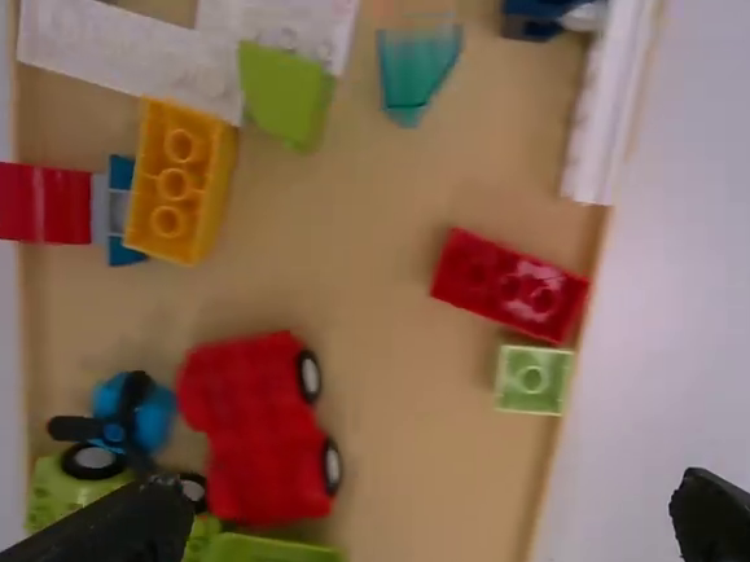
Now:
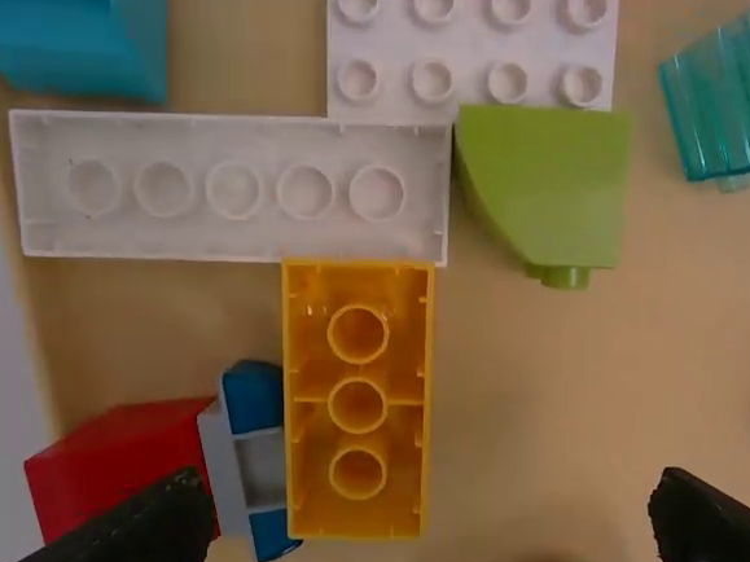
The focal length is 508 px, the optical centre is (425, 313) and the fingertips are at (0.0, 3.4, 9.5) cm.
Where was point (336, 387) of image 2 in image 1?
[163, 172]
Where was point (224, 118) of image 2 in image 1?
[137, 15]
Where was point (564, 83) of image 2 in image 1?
[317, 45]
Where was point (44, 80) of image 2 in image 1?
out of view
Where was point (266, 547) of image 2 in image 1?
[115, 257]
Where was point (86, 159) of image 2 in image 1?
[61, 12]
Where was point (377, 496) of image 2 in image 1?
[175, 238]
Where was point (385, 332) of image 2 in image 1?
[193, 148]
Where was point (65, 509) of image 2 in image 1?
[12, 212]
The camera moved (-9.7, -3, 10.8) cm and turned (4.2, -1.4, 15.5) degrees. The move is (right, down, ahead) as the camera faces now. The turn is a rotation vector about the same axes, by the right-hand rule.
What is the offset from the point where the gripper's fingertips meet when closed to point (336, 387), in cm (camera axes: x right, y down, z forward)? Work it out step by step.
In image 1: (163, 172)
Lens distortion: small
With the camera's turn undone = (163, 172) rotated by (-4.2, 1.4, -15.5) degrees = (159, 284)
Shift in x = 159 − 336 = -177 px
Pixels from centre = 159 − 425 = -266 px
Depth = (focal length × move right − pixels from centre × move ahead) ÷ shift = (508 × (-9.7) − (-266) × 10.8) ÷ (-177) = (-4927.6 − (-2872.8)) ÷ (-177) = -2054.8 ÷ (-177) = 11.6 cm
Right of the camera = (x − centre x) × depth ÷ focal length = (336 − 425) × 11.6 ÷ 508 = -2.0 cm
Down from the camera = (y − centre y) × depth ÷ focal length = (387 − 313) × 11.6 ÷ 508 = 1.7 cm
From the fingertips = (right, down, depth) − fingertips = (-2.0, 1.7, 11.6) − (0.0, 3.4, 9.5) = (-2.0, -1.7, 2.1) cm
Between the fingers? no
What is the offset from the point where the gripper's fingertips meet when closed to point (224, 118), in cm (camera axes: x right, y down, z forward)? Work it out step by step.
In image 1: (137, 15)
Lens distortion: small
With the camera's turn undone = (137, 15) rotated by (-4.2, 1.4, -15.5) degrees = (102, 147)
Shift in x = 102 − 224 = -122 px
Pixels from centre = 102 − 425 = -323 px
Depth = (focal length × move right − pixels from centre × move ahead) ÷ shift = (508 × (-9.7) − (-323) × 10.8) ÷ (-122) = (-4927.6 − (-3488.4)) ÷ (-122) = -1439.2 ÷ (-122) = 11.8 cm
Right of the camera = (x − centre x) × depth ÷ focal length = (224 − 425) × 11.8 ÷ 508 = -4.7 cm
Down from the camera = (y − centre y) × depth ÷ focal length = (118 − 313) × 11.8 ÷ 508 = -4.5 cm
From the fingertips = (right, down, depth) − fingertips = (-4.7, -4.5, 11.8) − (0.0, 3.4, 9.5) = (-4.7, -7.9, 2.3) cm
Between the fingers? no
